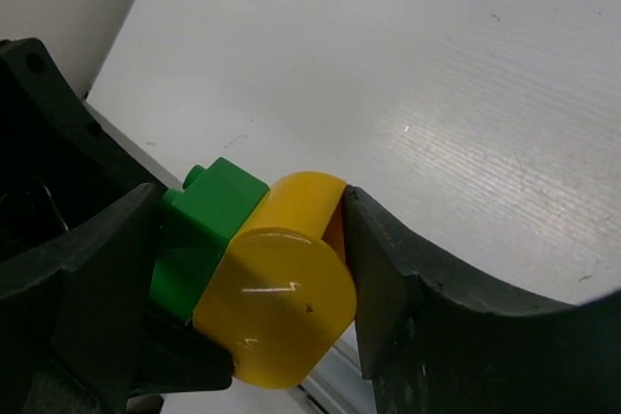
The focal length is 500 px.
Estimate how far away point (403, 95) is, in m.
0.373
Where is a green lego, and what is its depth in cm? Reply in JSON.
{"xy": [203, 215], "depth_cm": 13.9}
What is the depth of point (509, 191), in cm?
31.2
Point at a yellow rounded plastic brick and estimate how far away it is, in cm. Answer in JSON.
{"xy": [277, 303], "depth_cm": 13.3}
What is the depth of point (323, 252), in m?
0.124
